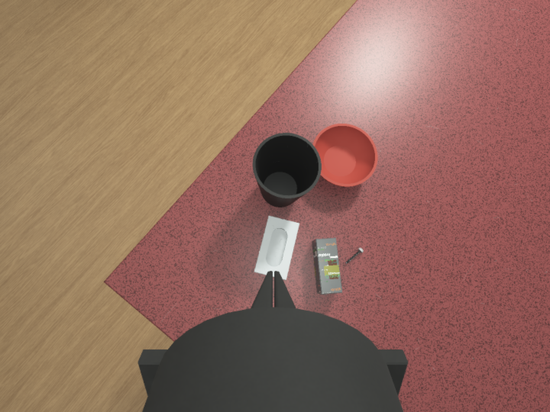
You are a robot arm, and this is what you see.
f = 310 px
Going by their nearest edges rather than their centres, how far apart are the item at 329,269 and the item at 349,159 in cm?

6.4 cm

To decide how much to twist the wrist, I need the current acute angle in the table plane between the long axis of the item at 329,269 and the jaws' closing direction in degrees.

86 deg

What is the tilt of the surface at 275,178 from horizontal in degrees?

1 deg

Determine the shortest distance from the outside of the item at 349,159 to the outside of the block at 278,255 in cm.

6.4 cm

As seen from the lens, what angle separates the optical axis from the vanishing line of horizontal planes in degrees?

77 deg

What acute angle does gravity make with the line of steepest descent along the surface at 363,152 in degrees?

44 deg

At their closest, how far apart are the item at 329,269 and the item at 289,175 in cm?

5.1 cm

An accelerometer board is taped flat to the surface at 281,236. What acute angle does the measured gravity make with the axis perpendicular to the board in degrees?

1 deg

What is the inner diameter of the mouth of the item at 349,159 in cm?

7.8 cm

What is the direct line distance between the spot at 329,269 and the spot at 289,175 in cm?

13.1 cm

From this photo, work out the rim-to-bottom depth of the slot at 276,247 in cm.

0.5 cm

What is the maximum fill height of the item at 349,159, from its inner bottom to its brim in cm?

2.3 cm

